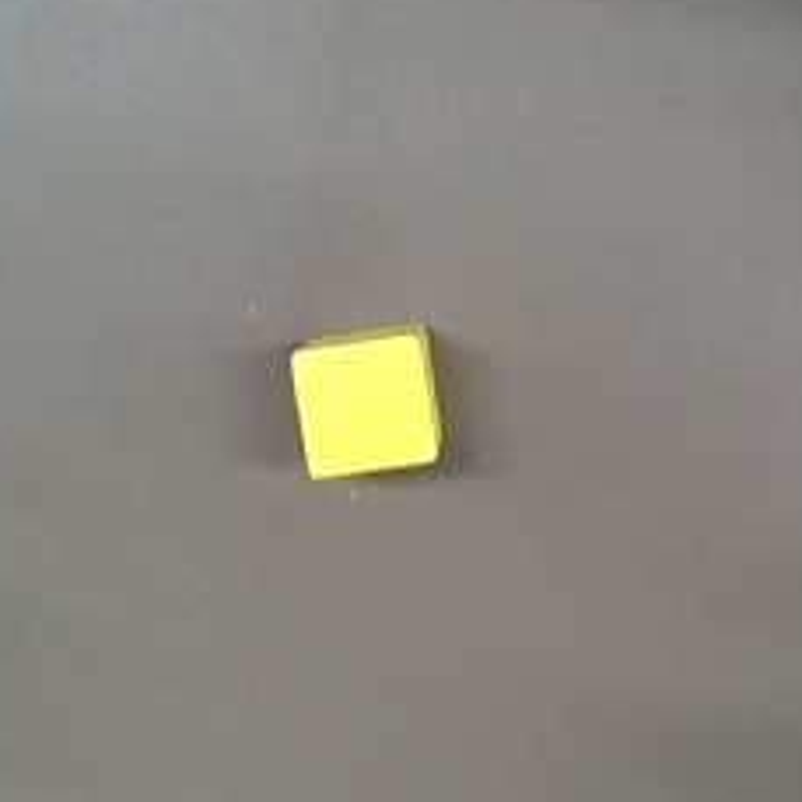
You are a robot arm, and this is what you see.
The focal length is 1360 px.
The width across the yellow block works out to 5.1 cm.
From the lens, the yellow block is about 50.9 cm away.
